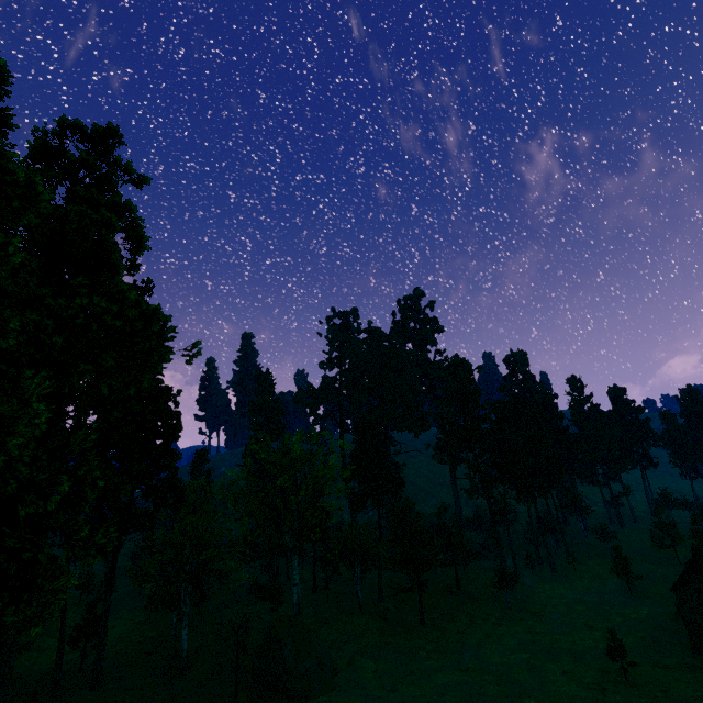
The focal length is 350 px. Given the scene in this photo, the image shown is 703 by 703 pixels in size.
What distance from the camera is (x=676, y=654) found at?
1294 inches

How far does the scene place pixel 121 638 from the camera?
1729 inches

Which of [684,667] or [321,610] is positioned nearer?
[684,667]

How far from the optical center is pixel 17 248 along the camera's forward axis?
8.83 metres

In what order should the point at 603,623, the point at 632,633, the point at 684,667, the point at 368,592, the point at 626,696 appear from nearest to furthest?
the point at 626,696 < the point at 684,667 < the point at 632,633 < the point at 603,623 < the point at 368,592

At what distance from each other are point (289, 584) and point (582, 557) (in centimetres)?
5257

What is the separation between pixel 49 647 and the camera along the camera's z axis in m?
42.0

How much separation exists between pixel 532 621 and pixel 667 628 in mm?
13218

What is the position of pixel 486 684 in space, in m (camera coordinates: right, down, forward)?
(11.70, 28.99, 30.56)

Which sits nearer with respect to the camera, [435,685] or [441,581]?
[435,685]

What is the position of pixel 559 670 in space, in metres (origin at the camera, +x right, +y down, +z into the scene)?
(18.77, 28.78, 31.70)

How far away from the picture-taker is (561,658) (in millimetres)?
33625

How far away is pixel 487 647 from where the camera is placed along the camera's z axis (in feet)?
123

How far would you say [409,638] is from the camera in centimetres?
3950

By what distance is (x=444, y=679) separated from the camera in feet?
105

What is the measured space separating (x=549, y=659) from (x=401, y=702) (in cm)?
1561

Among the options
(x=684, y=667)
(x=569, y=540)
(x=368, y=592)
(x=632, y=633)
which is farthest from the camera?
(x=569, y=540)

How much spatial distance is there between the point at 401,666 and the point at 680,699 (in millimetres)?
21941

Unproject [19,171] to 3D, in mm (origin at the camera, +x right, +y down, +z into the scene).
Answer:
(-9195, -4970, 9727)

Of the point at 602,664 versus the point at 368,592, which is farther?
the point at 368,592

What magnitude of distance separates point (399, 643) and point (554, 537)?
48.0 meters

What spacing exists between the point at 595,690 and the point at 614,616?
16796 millimetres

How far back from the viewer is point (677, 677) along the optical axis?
2891 cm
